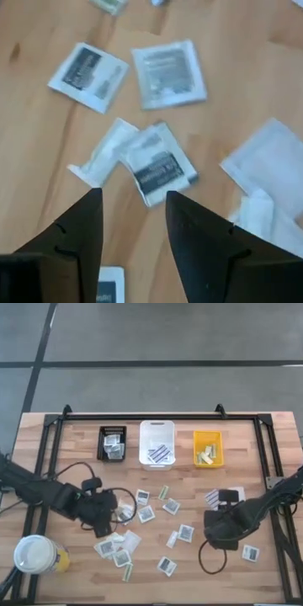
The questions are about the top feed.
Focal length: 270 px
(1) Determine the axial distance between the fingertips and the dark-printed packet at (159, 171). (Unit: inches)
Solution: 4.1 inches forward.
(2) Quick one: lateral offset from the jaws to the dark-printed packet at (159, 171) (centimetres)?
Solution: Looks like 2.8 centimetres right.
